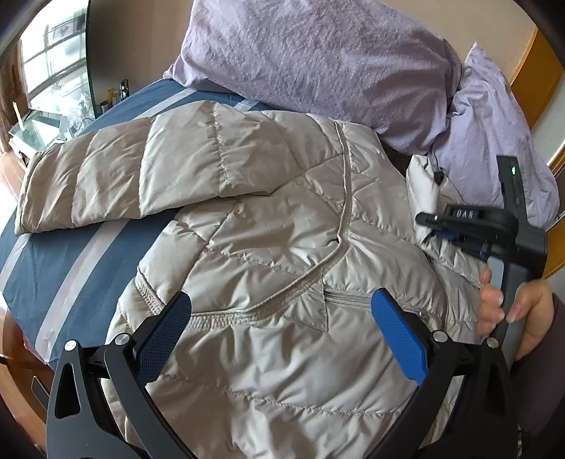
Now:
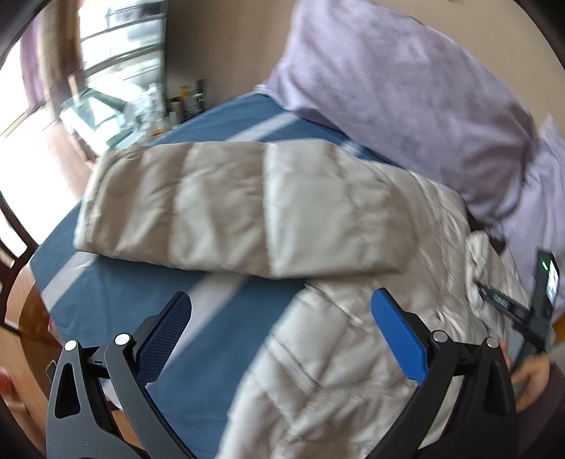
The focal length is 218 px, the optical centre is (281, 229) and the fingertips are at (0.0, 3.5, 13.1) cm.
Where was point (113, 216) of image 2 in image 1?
[36, 200]
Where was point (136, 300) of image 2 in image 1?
[52, 261]
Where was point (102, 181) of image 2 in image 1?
[30, 176]
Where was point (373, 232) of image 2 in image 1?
[233, 160]
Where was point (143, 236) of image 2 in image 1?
[54, 207]
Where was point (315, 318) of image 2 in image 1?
[168, 244]
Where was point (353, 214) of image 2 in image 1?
[216, 150]
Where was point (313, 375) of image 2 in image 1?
[161, 297]
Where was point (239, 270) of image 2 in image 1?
[115, 217]
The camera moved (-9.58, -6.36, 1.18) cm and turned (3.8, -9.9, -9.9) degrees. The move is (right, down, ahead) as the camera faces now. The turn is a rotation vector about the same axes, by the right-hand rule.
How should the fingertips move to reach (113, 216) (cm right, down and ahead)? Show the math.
In image 1: (36, 200)
Lens distortion: too large to triangulate
Estimated depth ≈ 17.7 cm
Right of the camera ≈ -17.5 cm
Down from the camera ≈ -1.3 cm
From the fingertips = (right, down, depth) - fingertips = (-17.5, -1.3, 17.7) - (0.0, 3.5, 13.1) = (-17.5, -4.8, 4.6) cm
If I closed now, would that point be between the fingertips? no
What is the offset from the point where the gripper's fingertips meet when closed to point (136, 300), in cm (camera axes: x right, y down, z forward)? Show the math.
In image 1: (52, 261)
Lens distortion: too large to triangulate
Estimated depth ≈ 16.6 cm
Right of the camera ≈ -13.8 cm
Down from the camera ≈ 6.8 cm
From the fingertips = (right, down, depth) - fingertips = (-13.8, 6.8, 16.6) - (0.0, 3.5, 13.1) = (-13.8, 3.3, 3.5) cm
If I closed now, would that point be between the fingertips? no
